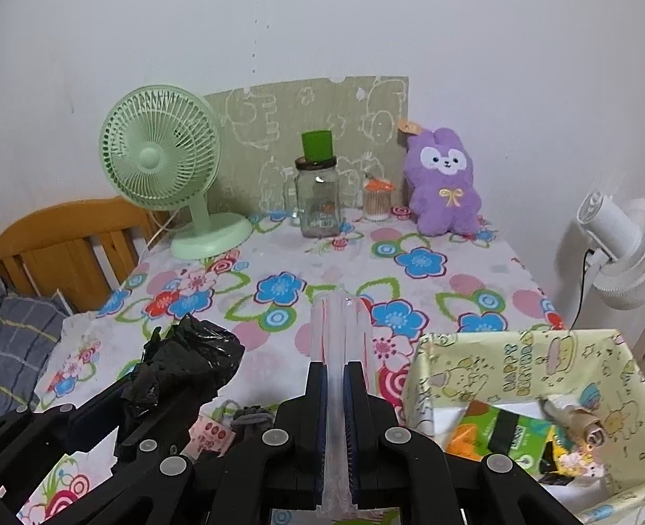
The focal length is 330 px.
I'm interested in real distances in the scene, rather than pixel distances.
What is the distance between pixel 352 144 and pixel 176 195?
0.356m

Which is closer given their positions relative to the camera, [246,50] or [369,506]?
[369,506]

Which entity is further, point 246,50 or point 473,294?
point 246,50

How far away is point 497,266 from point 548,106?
42.9 cm

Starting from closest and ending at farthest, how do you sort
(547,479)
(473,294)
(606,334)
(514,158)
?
(547,479) < (606,334) < (473,294) < (514,158)

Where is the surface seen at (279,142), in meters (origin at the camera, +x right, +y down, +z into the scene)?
(-0.090, -0.248, 0.641)

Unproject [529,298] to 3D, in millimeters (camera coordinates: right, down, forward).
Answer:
(292, 45, 391)

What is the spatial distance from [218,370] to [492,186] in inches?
27.77

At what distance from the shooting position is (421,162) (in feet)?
1.837

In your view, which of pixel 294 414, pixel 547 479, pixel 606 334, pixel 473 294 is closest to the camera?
pixel 294 414

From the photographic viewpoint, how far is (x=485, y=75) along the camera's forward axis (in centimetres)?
52.9

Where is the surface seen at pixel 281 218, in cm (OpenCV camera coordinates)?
(-8.6, -9.3, 68.0)

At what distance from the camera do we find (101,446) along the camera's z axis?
0.814ft

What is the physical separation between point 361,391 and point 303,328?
11.75 inches

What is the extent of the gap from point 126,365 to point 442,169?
586 mm

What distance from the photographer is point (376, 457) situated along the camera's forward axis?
6.8cm

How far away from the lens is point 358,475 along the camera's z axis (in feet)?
0.213

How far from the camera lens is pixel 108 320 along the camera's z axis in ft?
1.434

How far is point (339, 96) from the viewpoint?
0.586 m

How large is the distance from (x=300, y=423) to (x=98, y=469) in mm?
311

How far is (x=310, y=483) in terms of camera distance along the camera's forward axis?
6.3cm

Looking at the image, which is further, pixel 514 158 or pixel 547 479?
pixel 514 158

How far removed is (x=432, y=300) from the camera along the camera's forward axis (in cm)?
41.0
